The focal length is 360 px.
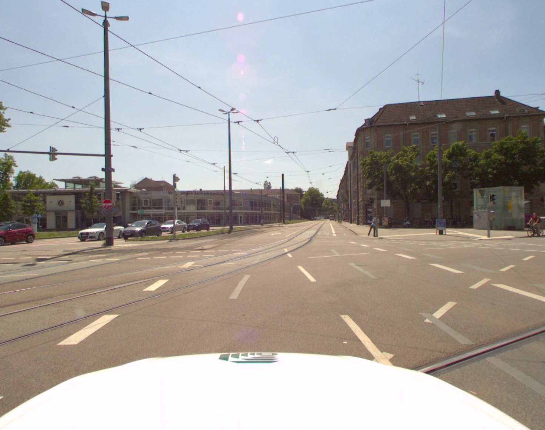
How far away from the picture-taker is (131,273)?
9.84 m

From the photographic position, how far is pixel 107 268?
1113 centimetres

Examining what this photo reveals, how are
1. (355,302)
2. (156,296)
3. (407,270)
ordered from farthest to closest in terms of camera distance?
(407,270) → (156,296) → (355,302)

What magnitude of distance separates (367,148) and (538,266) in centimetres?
4972

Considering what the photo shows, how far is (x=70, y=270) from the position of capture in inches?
423

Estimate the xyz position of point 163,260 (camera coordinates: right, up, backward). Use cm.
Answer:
(-414, -170, -1320)

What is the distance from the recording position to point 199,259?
13802 millimetres

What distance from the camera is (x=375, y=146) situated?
57.4 m

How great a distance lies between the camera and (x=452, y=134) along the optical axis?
184ft

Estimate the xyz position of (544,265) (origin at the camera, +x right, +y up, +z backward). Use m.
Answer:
(7.87, -1.47, -11.21)

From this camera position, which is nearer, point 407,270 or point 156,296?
point 156,296

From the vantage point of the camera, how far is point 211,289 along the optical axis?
7.58 m

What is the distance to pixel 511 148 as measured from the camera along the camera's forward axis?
4535 cm

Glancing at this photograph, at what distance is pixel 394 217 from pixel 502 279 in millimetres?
49906

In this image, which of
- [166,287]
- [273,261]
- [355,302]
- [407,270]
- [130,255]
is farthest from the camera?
[130,255]

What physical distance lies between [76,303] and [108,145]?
54.0ft

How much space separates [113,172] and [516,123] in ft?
185

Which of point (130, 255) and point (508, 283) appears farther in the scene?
point (130, 255)

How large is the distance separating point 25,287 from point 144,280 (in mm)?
2621

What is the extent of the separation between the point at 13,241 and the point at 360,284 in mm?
26787

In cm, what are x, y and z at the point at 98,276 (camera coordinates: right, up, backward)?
(-477, -167, -944)

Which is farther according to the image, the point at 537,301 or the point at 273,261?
the point at 273,261

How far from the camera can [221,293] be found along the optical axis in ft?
23.2
